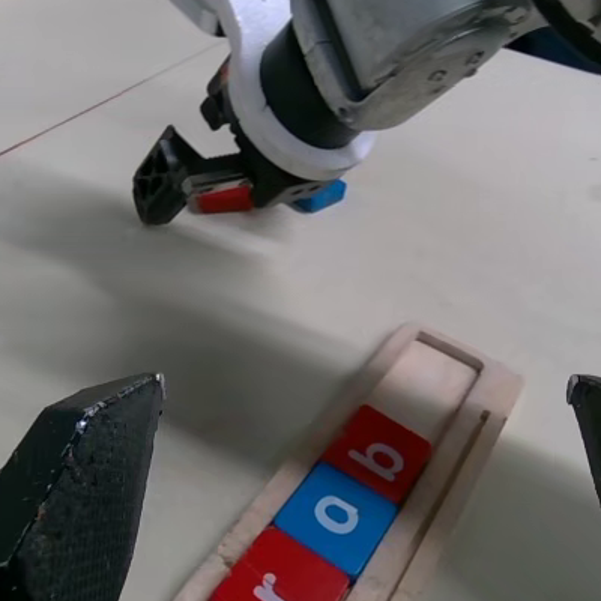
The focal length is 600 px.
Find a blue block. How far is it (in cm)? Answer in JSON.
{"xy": [332, 514], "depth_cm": 20.8}
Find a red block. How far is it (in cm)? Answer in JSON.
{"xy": [278, 598], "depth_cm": 18.4}
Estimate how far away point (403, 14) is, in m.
0.179
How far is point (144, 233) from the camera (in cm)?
31.7
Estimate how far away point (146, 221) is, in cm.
30.9
